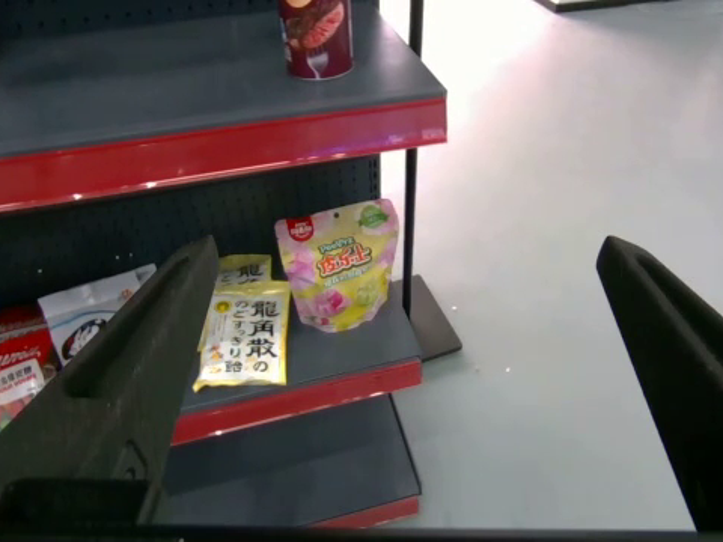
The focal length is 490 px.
What's the depth of pixel 512,65 in this frame, in feet? Reply in plain English. Answer: Depth: 9.6 feet.
Quick one: depth of pixel 527,65, in feet? Reply in plain English. Answer: 9.6 feet or so.
So is pixel 493,387 further from the camera than 10 feet, would you say? Answer: nope
Please report the distance between the lens and pixel 570,39. Report lengths in feet. Reply in plain English. Answer: Its depth is about 10.5 feet.
From the camera, how far is pixel 523,77, in feet? Reply in plain English. Answer: It's roughly 9.2 feet from the lens.
